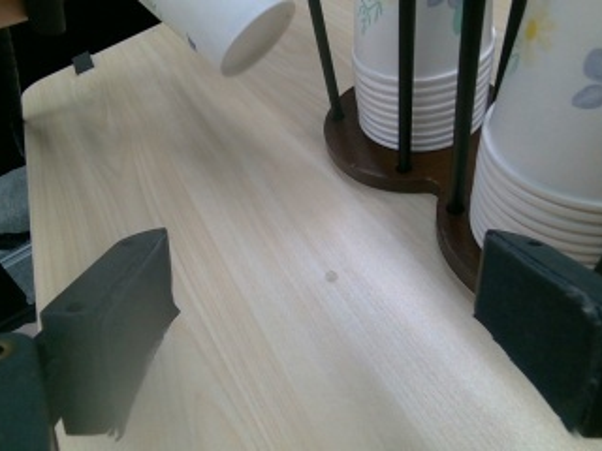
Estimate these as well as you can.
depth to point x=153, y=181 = 282 millimeters
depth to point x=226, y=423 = 171 millimeters
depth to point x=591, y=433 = 68 millimeters
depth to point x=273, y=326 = 194 millimeters
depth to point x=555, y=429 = 146 millimeters
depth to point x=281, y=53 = 357 millimeters
